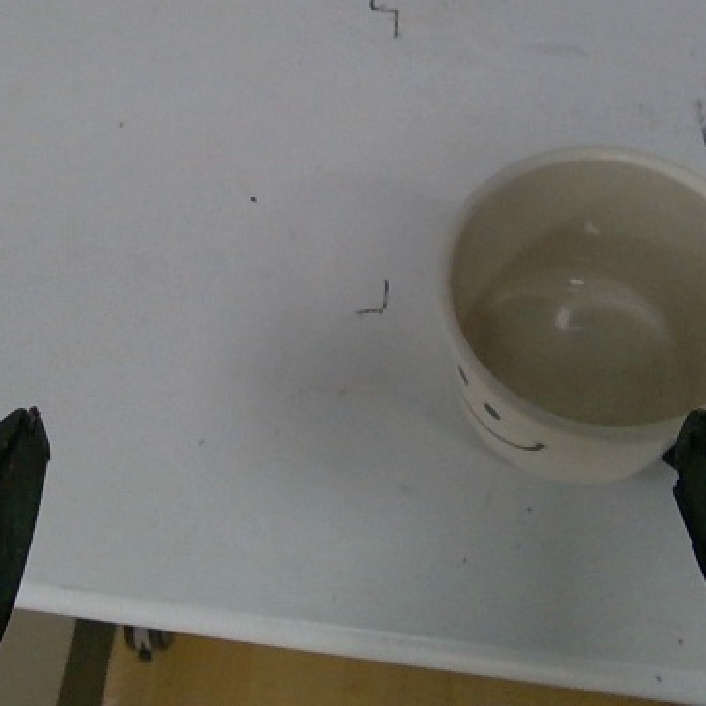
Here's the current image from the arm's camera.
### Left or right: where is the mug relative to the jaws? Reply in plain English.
For alignment with the mug, the direction of travel is right.

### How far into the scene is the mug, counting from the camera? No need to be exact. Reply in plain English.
The image puts the mug at a depth of 12 inches.

